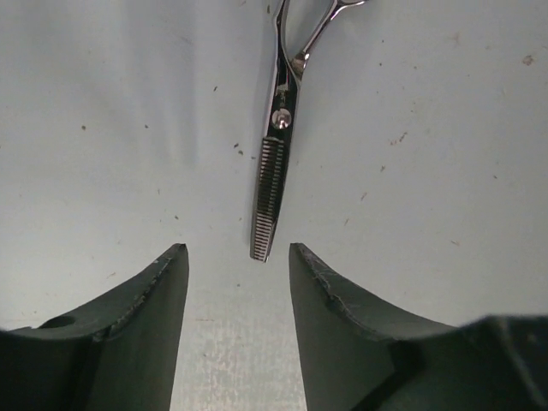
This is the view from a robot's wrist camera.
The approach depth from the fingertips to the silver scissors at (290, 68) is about 57mm.
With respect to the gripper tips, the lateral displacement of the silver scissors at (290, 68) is 22mm right.
